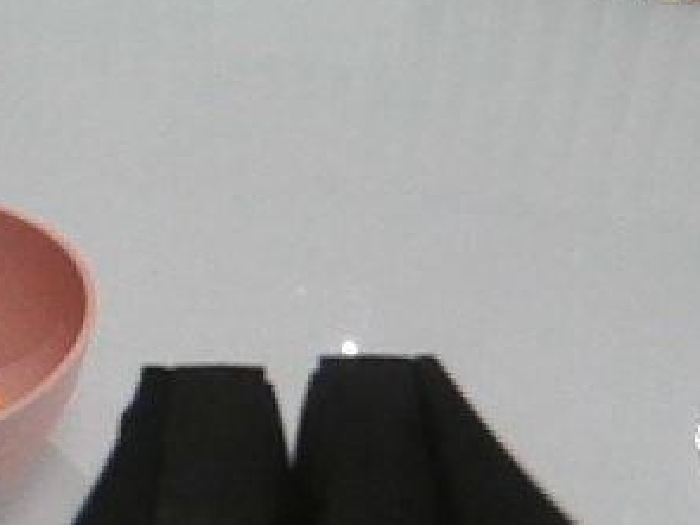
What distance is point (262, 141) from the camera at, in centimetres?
It's roughly 58.7 cm from the lens.
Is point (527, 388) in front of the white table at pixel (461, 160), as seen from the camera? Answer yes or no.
yes
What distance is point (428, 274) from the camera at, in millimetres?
Looks like 501 mm.
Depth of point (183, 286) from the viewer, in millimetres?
Looks like 468 mm.
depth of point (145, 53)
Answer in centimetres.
Approximately 66.8 cm.
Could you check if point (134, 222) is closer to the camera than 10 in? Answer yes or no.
no
